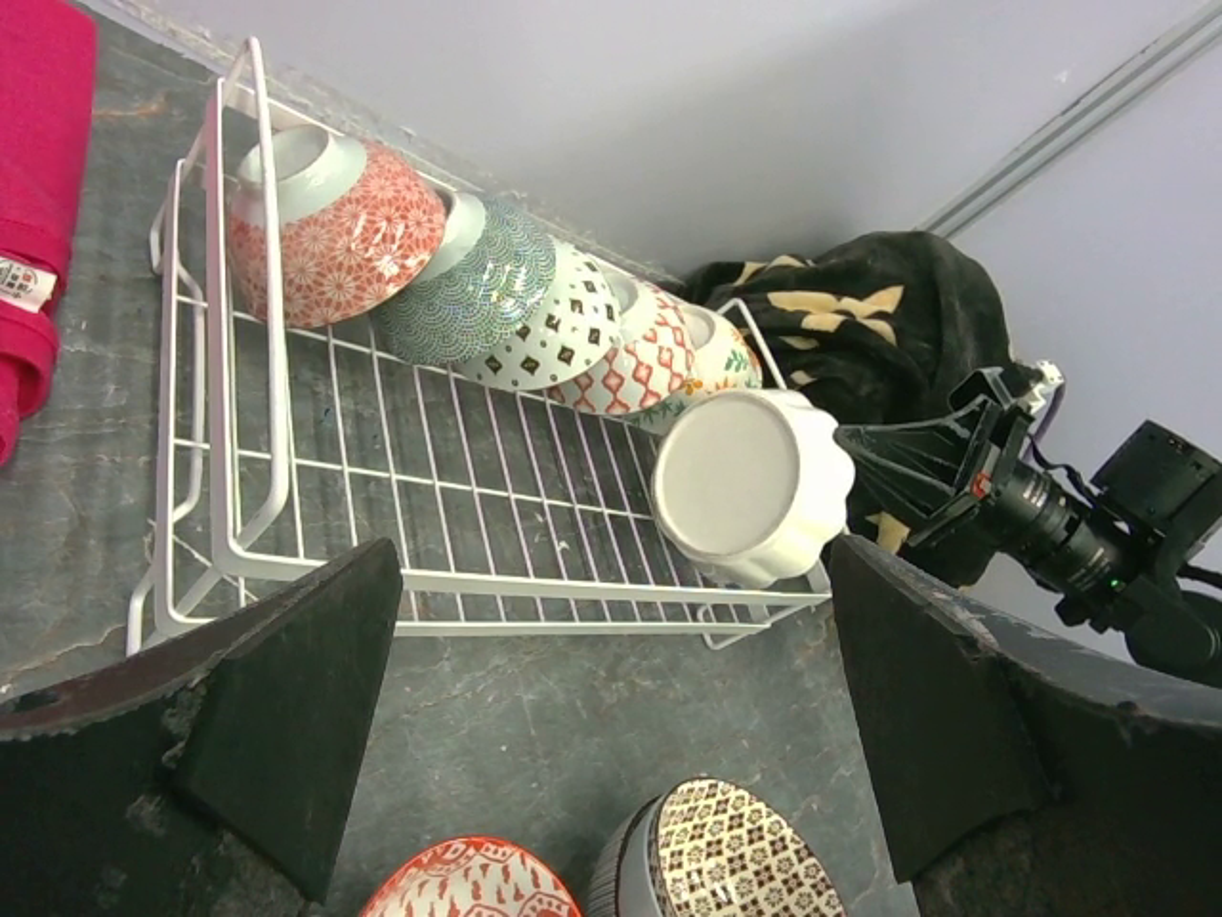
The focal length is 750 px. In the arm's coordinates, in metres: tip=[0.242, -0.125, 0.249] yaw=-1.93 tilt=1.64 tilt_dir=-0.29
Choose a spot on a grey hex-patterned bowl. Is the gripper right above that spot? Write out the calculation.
Grey hex-patterned bowl: pixel (451, 316)
Where the gripper would land: (184, 854)
Gap right in the picture ≈ 0.007 m
Gap up in the picture ≈ 0.245 m
Picture right, in the arm's axes = (cos(yaw), sin(yaw)) = (cos(-1.93), sin(-1.93)) = (-0.352, -0.936)
Picture up, in the arm's axes = (-sin(yaw), cos(yaw)) = (0.936, -0.352)
Move = gap right · picture right + gap up · picture up = 0.007 · (-0.352, -0.936) + 0.245 · (0.936, -0.352) = (0.227, -0.093) m
Goal = tip + move = (0.242, -0.125) + (0.227, -0.093) = (0.469, -0.218) m
Distance to move = √(0.227² + (-0.093)²) = 0.245 m
Lined up (within 0.02 m)? 0.245 ≥ 0.02, so no
